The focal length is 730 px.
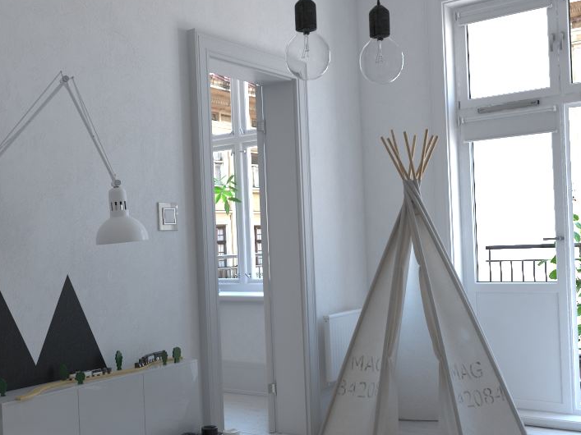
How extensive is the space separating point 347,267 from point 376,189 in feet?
1.87

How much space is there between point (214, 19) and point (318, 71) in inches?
105

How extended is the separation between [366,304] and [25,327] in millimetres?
1837

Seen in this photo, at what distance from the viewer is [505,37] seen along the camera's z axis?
4.47 metres

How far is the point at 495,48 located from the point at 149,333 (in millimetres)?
2753

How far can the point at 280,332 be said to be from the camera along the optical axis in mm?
4255

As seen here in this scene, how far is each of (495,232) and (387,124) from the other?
0.98m

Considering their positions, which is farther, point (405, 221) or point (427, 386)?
point (427, 386)

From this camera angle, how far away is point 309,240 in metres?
4.23

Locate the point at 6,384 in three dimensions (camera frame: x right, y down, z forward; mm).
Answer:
(-1004, 592, 2551)

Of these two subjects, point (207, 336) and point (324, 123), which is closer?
point (207, 336)

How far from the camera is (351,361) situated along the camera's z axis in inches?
152

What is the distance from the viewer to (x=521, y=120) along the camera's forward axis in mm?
4385

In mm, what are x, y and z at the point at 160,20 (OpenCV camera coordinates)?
(-600, -908, 3396)

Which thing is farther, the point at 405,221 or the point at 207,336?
the point at 405,221

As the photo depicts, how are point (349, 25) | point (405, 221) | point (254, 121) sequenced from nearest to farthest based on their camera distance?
point (405, 221) < point (349, 25) < point (254, 121)

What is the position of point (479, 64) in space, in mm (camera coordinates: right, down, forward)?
(1171, -948, 4563)

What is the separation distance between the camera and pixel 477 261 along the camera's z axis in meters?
4.56

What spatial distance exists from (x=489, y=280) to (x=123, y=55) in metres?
2.60

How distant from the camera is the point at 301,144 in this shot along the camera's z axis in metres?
4.21

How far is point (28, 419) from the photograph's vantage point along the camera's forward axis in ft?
8.20

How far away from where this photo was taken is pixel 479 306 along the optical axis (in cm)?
454

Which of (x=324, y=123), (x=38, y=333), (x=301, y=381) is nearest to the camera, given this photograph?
(x=38, y=333)
